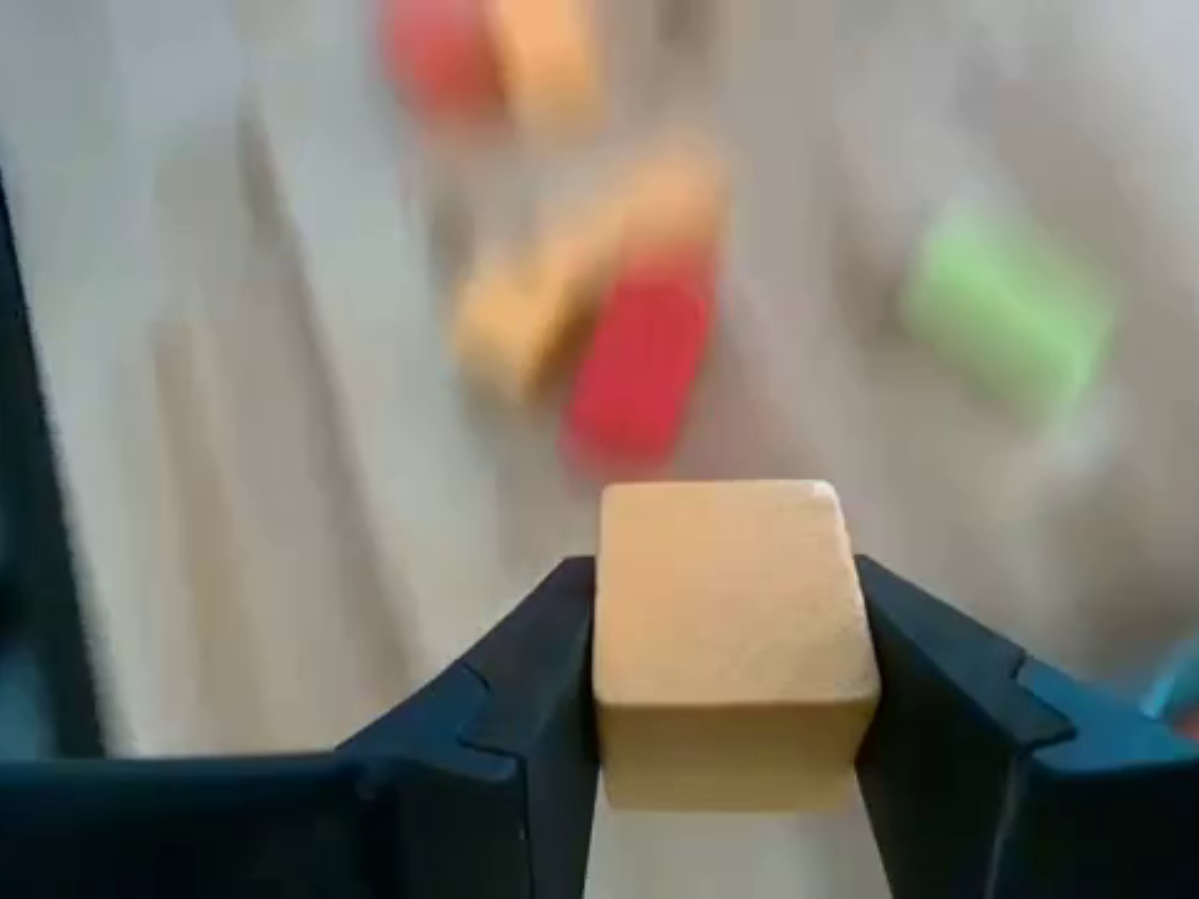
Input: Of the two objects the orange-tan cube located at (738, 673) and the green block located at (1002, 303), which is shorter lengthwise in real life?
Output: The orange-tan cube.
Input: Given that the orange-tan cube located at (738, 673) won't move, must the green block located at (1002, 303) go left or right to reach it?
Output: Left.
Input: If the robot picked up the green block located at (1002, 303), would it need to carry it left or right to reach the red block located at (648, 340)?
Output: Left.
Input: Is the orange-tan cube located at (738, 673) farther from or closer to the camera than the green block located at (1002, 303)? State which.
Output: Closer.
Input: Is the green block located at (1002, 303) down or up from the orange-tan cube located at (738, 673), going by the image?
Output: Up.
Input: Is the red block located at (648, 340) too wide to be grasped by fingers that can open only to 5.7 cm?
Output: No.
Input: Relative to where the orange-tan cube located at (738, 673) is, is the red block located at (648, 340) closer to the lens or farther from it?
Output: Farther.
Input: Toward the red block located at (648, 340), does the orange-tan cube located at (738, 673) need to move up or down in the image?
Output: Up.
